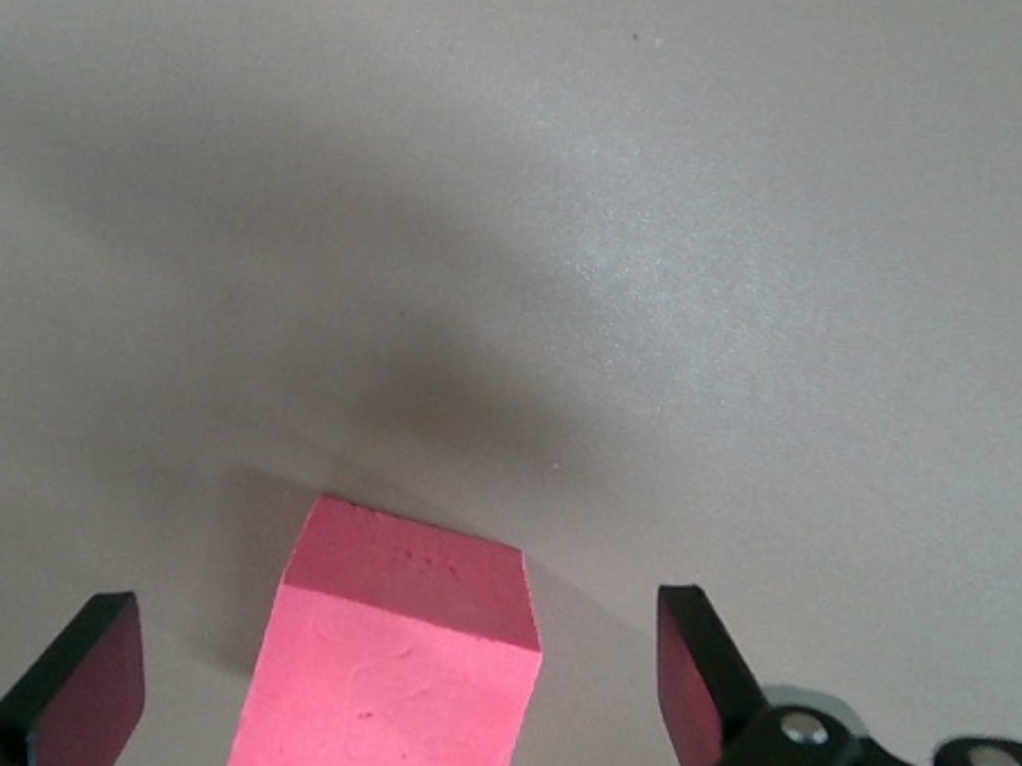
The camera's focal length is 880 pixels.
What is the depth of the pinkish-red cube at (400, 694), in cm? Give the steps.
True span ≈ 6.0 cm
Edge pixels: (260, 653), (520, 730)
Span in pixels = √((520 - 260)² + (730 - 653)²) = 271 px
Distance = focal length × true span / span in pixels = 880 × 6.0 / 271 = 19.5 cm
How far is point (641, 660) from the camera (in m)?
0.251
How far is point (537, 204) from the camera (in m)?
0.239
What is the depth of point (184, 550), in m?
0.249
